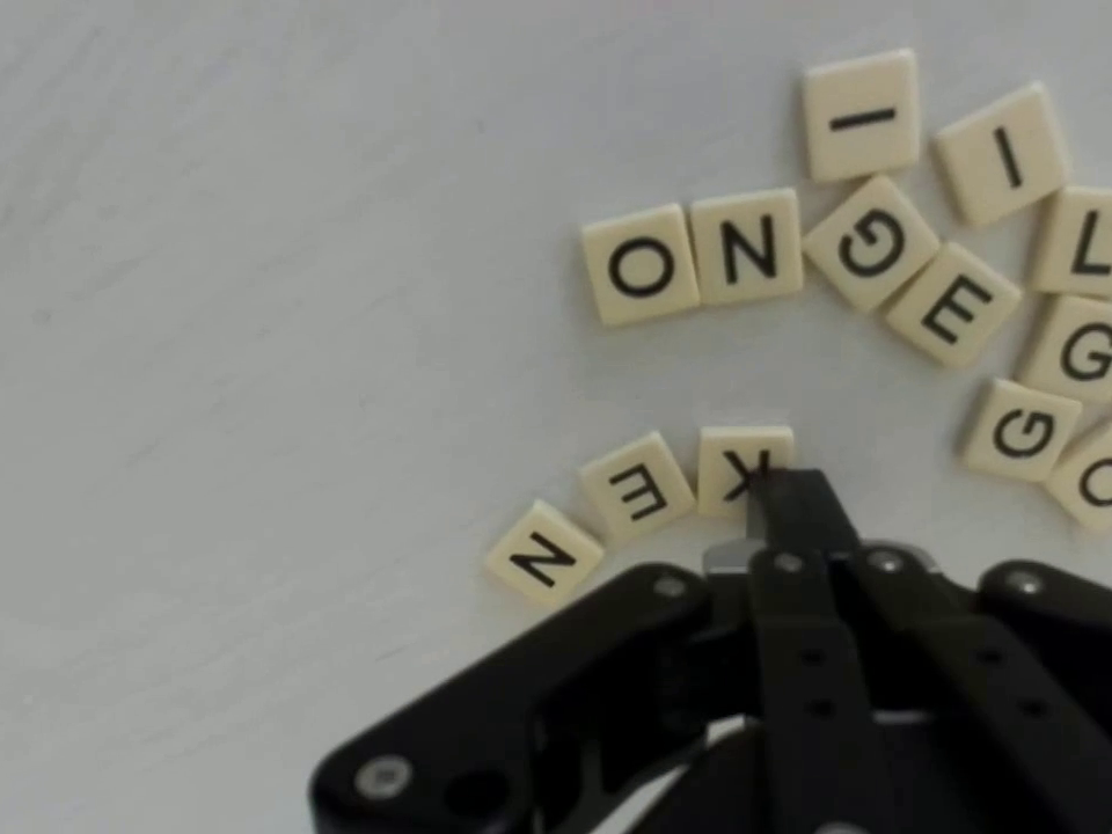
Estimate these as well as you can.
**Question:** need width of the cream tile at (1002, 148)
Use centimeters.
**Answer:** 2.0 cm.

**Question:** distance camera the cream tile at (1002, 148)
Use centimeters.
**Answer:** 14.6 cm.

